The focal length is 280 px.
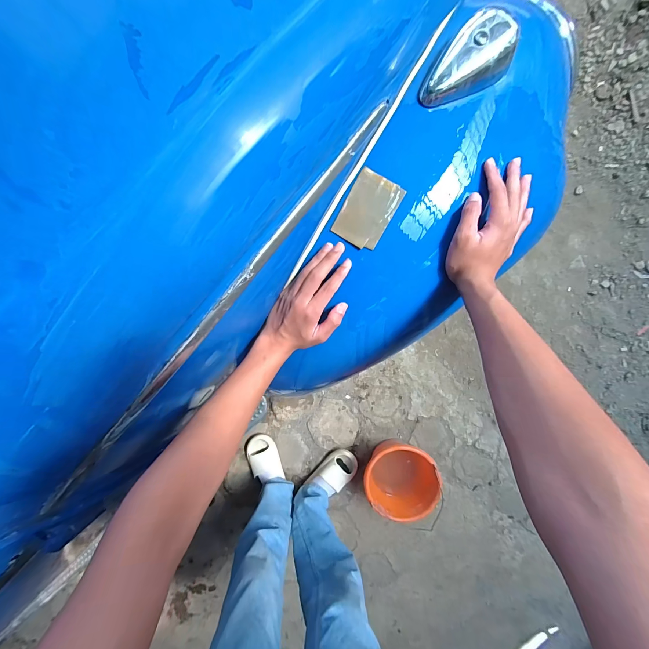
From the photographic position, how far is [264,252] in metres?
0.312

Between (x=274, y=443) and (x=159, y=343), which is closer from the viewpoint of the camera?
(x=159, y=343)

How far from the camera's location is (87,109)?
0.206m

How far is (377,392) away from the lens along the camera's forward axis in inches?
41.78

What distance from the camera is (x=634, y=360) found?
3.484ft

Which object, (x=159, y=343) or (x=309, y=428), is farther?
(x=309, y=428)

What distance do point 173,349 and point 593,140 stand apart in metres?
1.524

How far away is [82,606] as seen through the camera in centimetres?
18.4

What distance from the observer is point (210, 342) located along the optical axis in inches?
13.29

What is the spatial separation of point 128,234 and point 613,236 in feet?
4.878

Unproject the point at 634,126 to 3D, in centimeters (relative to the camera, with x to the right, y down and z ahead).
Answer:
(110.7, -70.9, 101.1)

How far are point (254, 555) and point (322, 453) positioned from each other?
474 mm

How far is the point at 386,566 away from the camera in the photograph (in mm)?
1074

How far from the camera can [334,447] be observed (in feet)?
3.516

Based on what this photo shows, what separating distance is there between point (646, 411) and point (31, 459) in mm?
1697

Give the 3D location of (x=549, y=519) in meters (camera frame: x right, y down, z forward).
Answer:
(0.150, 0.130, 0.188)

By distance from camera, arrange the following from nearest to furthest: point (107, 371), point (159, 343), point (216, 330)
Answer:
point (107, 371)
point (159, 343)
point (216, 330)

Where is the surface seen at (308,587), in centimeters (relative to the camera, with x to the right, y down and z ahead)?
(-4.0, 66.4, 71.3)

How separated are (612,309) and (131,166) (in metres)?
1.495

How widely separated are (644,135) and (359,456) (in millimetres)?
1555

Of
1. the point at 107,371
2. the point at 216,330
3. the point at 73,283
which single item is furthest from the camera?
the point at 216,330

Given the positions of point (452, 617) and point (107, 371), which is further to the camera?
point (452, 617)

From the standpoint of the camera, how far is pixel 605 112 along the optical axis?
101.4cm
